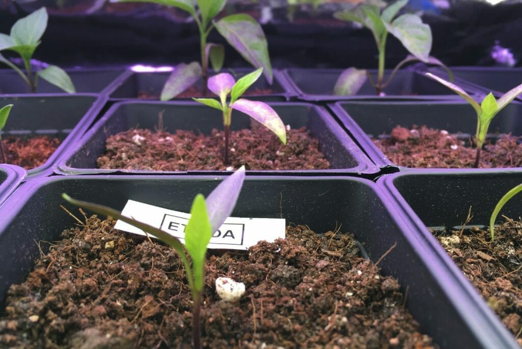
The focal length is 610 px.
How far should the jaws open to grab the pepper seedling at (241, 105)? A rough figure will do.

Roughly 28 mm.

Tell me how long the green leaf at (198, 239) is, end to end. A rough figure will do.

Somewhere around 18 mm.

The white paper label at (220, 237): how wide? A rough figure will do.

Something like 9 mm.

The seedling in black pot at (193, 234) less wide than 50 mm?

Yep.

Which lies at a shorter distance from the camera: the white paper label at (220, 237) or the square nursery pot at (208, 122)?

It looks like the white paper label is nearer.

